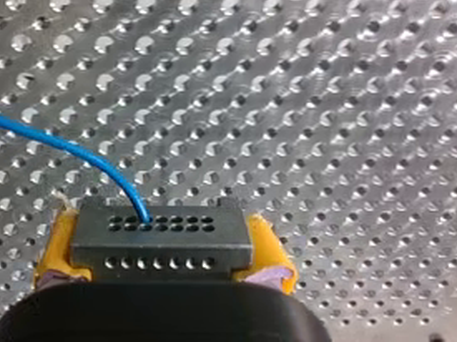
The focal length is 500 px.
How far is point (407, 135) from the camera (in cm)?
27.8
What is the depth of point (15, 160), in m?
0.281
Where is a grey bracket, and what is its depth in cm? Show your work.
Location: (193, 246)
Opposite edges: (74, 238), (250, 240)
Apparent size = √((250 - 74)² + (240 - 238)²) = 176 px
True size ≈ 4.3 cm
Depth = focal length · true size / apparent size = 500 · 4.3 / 176 = 12.2 cm
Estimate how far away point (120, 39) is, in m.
0.243
